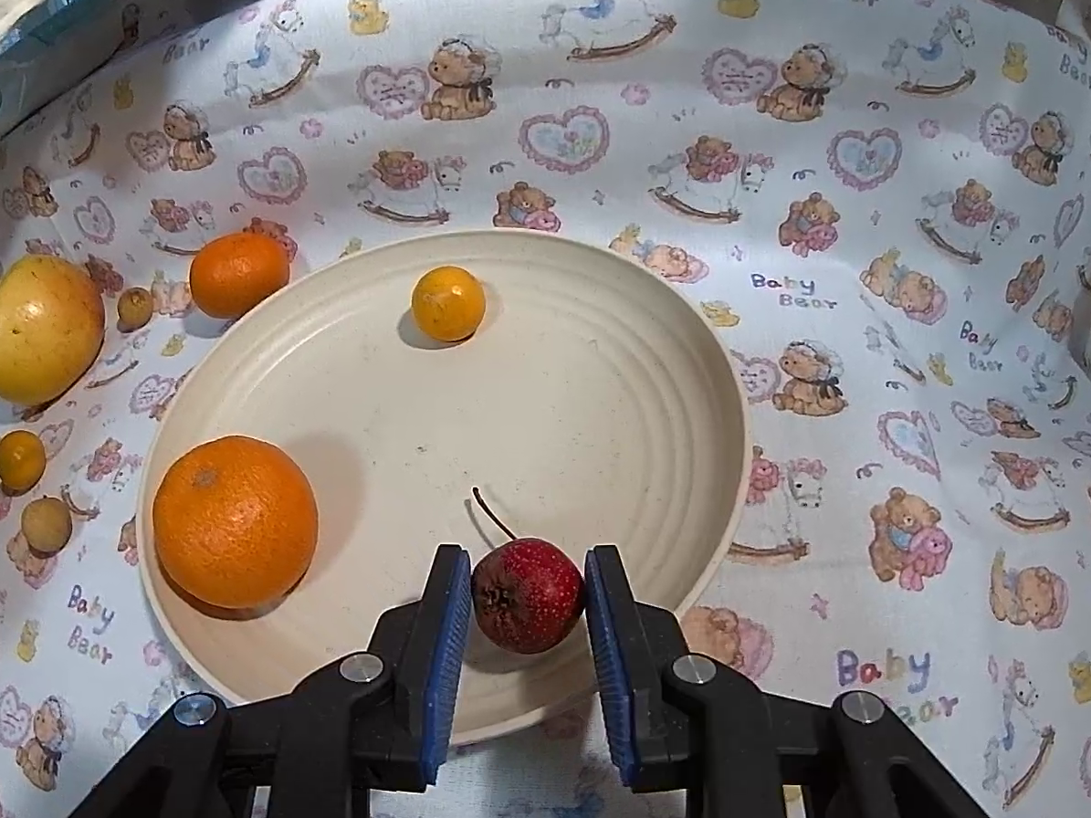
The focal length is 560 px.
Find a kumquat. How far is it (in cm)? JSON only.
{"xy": [448, 304], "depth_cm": 19.9}
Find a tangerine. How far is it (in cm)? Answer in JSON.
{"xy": [238, 274], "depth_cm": 22.4}
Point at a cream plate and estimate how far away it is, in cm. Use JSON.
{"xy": [620, 386], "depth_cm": 18.7}
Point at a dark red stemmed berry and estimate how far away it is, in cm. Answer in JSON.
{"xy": [529, 598], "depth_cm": 11.0}
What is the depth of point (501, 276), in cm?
22.1
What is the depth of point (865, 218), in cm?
21.3
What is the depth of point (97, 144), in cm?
19.4
